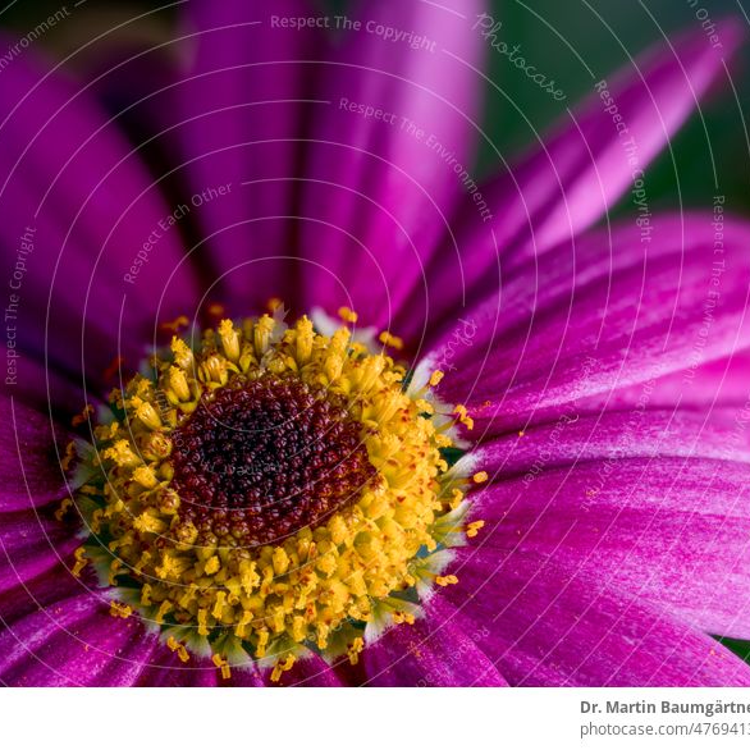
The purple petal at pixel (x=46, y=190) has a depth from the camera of 2.5 inches.
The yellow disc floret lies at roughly 2.4 inches from the camera.
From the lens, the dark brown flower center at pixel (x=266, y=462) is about 2.4 inches away.
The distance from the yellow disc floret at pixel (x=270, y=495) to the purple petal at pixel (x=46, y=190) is 0.6 inches.
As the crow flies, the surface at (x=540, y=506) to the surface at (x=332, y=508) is 0.3 inches.
